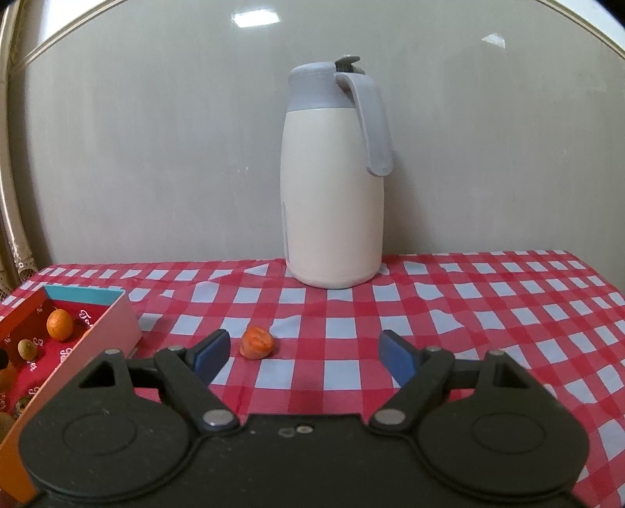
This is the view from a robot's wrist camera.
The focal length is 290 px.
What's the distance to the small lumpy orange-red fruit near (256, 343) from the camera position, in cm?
24.2cm

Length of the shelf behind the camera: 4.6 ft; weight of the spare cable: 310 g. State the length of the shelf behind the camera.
The shelf behind the camera is 4.6 ft long.

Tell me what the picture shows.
A black two-fingered gripper reaches over a red-and-white checked cloth with a cream jug, a small orange-red item and an open box of small round items at the left.

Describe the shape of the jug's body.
It is a tall, rounded cylinder that narrows towards the top.

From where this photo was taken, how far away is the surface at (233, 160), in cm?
42.0cm

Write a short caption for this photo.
Gripper facing a jug on a checked tablecloth

